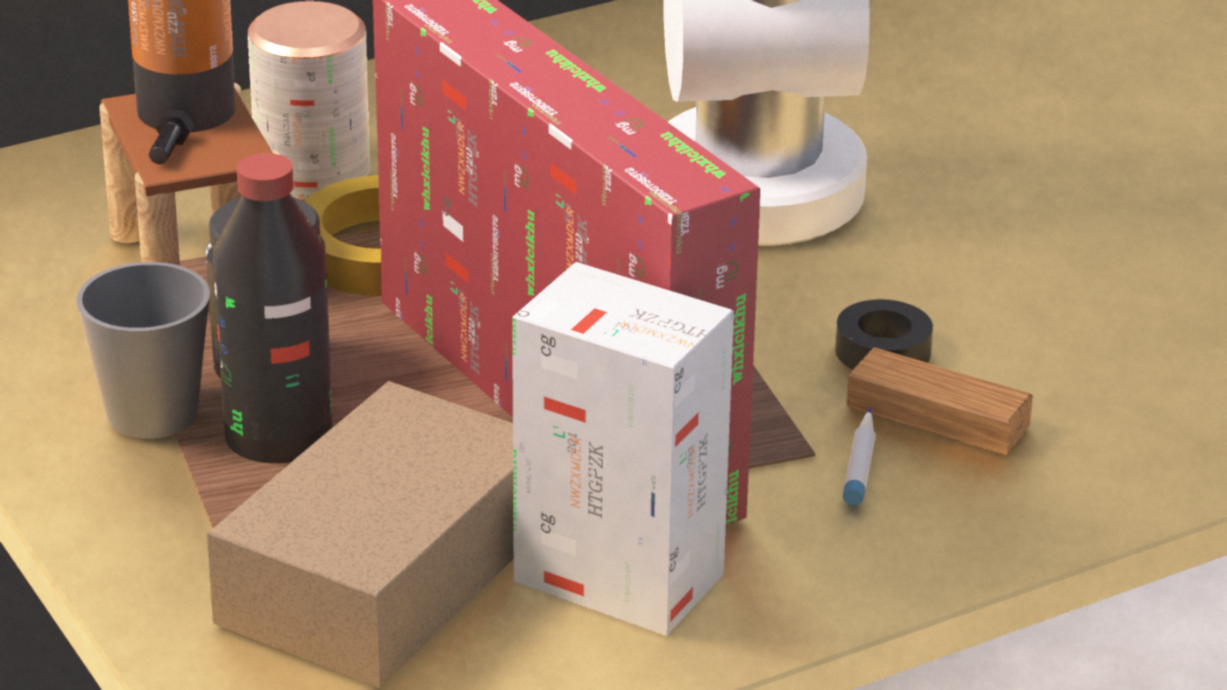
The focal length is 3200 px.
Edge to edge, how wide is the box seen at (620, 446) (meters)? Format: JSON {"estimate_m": 0.11}
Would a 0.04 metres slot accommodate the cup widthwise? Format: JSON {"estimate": false}
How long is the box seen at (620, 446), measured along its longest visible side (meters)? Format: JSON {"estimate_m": 0.18}
